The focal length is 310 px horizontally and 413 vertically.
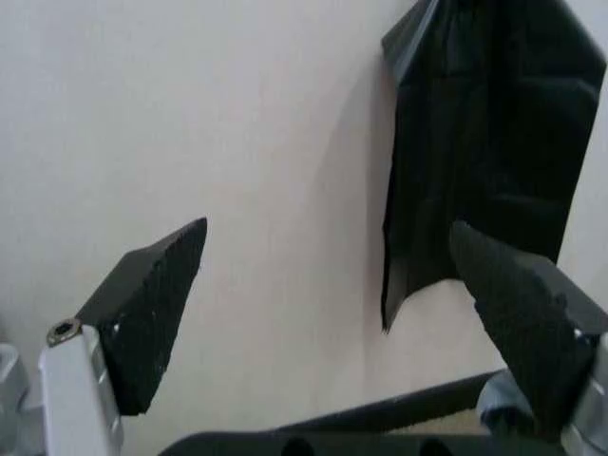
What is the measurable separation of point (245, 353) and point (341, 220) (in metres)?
0.198

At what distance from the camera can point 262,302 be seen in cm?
42.6

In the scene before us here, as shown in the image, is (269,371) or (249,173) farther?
(269,371)

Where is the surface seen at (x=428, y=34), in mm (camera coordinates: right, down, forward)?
(132, -153, 322)

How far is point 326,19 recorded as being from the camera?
1.153 feet

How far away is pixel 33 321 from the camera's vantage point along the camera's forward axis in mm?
359

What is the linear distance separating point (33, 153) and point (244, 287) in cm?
25.3

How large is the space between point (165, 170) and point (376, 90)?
265mm

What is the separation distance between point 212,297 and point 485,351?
0.493 meters

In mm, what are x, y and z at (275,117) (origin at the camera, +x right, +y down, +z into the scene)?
(-32, -100, 366)

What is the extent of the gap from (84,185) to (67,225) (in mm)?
41

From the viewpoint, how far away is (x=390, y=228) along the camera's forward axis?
358 mm

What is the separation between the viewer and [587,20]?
44.7cm

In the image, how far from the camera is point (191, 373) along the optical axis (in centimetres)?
43.1

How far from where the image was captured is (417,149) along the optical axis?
14.16 inches

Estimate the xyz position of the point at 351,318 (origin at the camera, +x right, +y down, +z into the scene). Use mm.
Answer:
(75, 102, 469)

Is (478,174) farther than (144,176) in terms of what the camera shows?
Yes

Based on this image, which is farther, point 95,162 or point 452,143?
point 452,143

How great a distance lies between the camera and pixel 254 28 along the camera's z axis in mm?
336

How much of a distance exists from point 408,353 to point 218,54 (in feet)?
1.454

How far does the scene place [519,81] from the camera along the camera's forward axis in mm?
372
